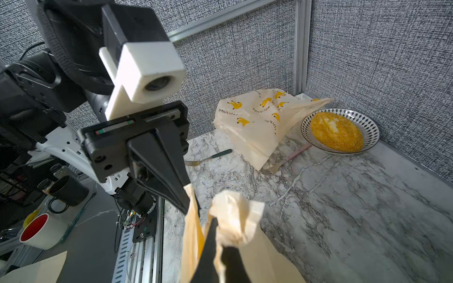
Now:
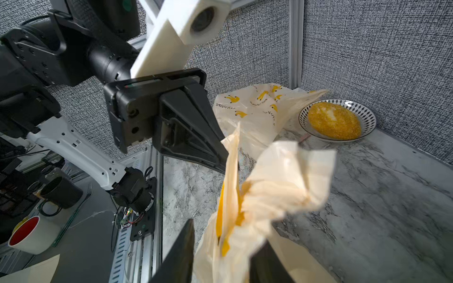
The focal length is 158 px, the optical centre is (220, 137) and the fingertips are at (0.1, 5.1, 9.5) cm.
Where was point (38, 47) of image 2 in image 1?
[36, 80]
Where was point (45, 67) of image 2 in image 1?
[43, 96]
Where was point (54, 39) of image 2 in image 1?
[50, 71]
